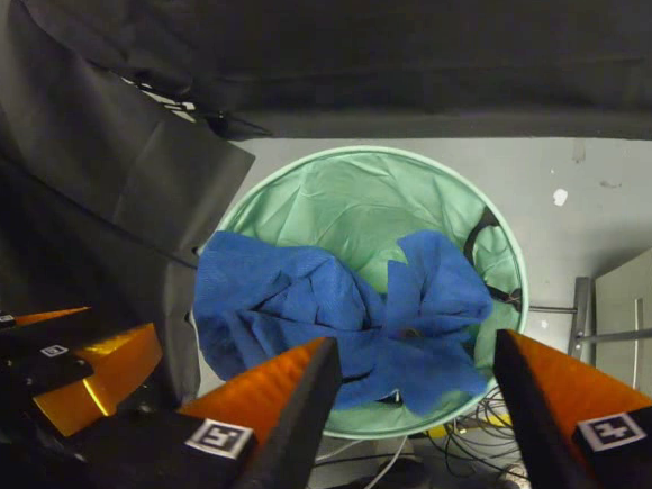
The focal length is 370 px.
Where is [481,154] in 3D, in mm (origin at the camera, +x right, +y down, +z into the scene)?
(464, -303, 979)

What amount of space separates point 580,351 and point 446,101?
0.803 m

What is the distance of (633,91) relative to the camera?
2.159 ft

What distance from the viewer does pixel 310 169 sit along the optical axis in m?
0.467

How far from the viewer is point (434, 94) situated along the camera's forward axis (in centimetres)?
85.1

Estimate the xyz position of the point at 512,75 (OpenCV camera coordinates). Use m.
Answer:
(0.453, -0.476, 0.722)

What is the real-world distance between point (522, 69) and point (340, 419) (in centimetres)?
90.8

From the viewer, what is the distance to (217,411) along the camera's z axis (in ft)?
0.325

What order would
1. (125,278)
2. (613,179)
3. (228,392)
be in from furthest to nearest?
(613,179)
(125,278)
(228,392)

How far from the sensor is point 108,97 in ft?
2.158

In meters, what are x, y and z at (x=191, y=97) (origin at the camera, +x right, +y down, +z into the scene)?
(-0.395, -0.434, 0.881)

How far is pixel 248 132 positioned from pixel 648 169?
1.315m

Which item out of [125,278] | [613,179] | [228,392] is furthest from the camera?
[613,179]

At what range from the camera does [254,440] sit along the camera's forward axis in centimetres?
8.3

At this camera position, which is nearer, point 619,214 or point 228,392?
point 228,392

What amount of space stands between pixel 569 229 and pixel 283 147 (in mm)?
912

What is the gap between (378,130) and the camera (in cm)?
104.1

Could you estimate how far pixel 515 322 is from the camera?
325 mm

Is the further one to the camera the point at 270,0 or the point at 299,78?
the point at 299,78

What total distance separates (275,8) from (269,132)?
0.531 metres

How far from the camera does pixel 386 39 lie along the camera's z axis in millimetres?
671

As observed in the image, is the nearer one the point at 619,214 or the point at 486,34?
the point at 486,34

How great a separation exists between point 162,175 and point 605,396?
0.965m
